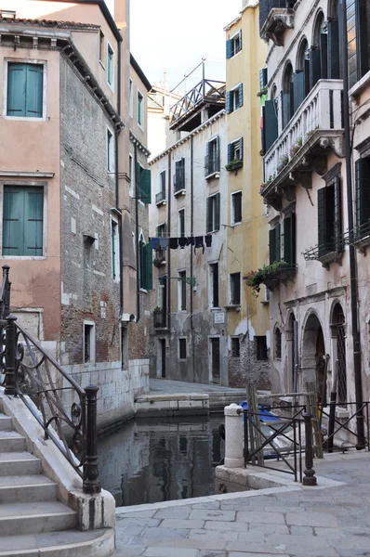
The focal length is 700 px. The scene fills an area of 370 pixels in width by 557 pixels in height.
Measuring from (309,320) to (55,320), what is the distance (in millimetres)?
5905

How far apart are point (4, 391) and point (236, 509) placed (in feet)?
9.80

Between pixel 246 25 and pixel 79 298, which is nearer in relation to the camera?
pixel 79 298

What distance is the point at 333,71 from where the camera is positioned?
1377 cm

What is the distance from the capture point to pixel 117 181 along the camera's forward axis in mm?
21969

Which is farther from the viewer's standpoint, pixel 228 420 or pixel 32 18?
pixel 32 18

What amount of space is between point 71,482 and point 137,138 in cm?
2016

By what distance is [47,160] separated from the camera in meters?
16.4

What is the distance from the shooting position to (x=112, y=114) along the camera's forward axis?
69.6 feet

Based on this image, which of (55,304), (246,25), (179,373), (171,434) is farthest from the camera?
(179,373)

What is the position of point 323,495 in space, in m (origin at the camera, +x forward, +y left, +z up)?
(7.71, -1.53, -2.40)

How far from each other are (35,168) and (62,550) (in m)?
12.5

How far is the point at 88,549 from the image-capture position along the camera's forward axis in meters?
5.14

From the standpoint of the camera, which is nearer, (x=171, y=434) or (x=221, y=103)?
(x=171, y=434)

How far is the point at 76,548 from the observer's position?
16.7 feet

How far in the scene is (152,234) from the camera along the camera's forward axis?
129ft

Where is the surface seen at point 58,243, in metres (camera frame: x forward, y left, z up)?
(16.23, 2.95, 0.81)

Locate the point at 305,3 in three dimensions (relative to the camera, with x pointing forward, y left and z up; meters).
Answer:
(16.12, -2.78, 6.37)

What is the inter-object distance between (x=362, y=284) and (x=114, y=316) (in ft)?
34.3

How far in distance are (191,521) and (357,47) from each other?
30.6 ft

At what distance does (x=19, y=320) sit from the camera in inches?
623

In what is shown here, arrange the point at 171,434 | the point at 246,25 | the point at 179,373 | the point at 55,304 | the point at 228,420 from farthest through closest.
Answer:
the point at 179,373
the point at 246,25
the point at 171,434
the point at 55,304
the point at 228,420

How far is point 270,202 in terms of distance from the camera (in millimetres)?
19375
